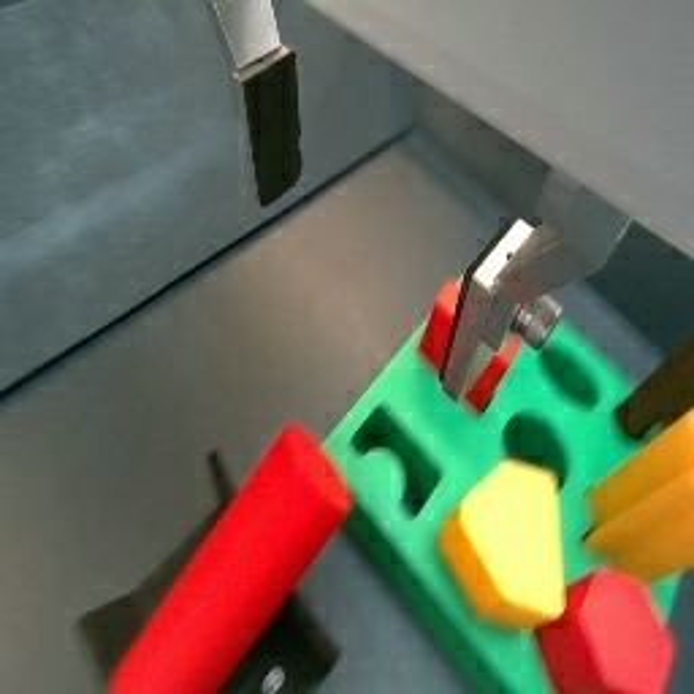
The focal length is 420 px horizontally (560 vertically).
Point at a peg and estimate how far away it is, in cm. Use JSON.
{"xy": [245, 557], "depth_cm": 21.2}
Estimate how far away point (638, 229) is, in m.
0.43
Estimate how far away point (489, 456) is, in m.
0.32
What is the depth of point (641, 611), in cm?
23.1
